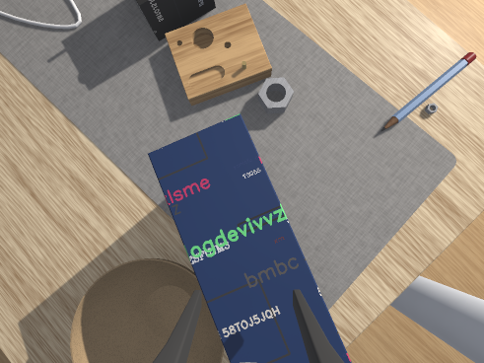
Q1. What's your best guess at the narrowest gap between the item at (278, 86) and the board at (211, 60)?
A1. About 0.8 cm

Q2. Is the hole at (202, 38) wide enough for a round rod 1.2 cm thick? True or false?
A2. True

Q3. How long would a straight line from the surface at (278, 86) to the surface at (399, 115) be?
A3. About 12.9 cm

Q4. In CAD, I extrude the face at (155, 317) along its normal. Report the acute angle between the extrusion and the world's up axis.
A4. About 0°

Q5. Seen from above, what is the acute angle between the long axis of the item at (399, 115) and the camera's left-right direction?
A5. About 39°

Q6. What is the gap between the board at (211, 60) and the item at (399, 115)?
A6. About 13.1 cm

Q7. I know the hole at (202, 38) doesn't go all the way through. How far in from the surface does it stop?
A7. About 1.1 cm

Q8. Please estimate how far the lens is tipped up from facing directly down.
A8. About 7°

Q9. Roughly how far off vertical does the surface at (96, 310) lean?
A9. About 24°

